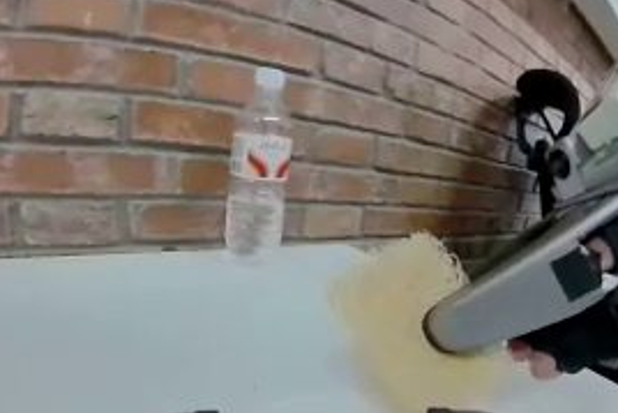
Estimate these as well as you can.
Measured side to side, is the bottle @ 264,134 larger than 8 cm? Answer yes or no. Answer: No
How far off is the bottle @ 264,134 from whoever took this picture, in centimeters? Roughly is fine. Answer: 36
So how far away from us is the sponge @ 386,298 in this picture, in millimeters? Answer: 162
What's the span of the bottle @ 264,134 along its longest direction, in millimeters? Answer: 213
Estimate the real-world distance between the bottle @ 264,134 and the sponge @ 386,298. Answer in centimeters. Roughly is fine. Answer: 26
